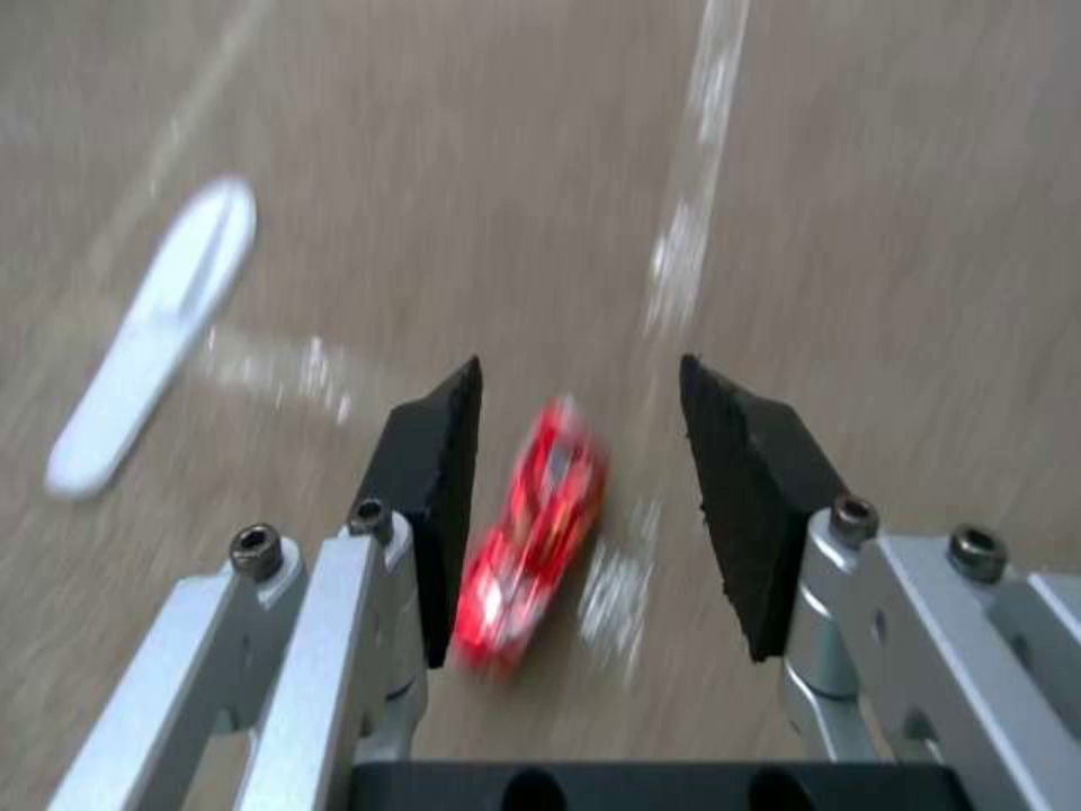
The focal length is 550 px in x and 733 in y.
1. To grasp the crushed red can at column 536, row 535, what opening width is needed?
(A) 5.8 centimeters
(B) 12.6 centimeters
(A)
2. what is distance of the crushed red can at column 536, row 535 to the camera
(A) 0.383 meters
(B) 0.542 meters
(A)
